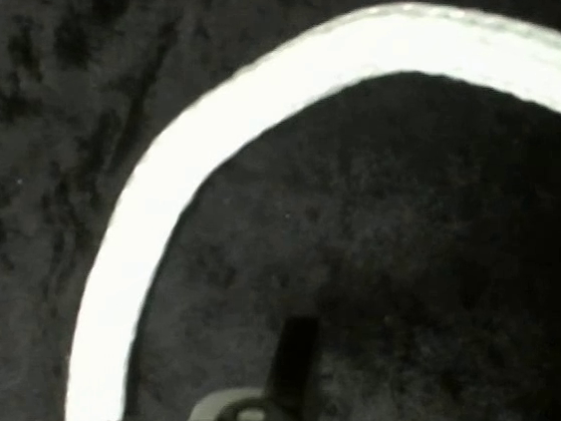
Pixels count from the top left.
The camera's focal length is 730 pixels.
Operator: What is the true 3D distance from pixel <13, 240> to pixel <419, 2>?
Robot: Just about 11.6 cm.
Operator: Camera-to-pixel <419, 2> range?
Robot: Maybe 15.3 cm.
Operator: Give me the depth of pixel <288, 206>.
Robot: I'd say 17.2 cm.
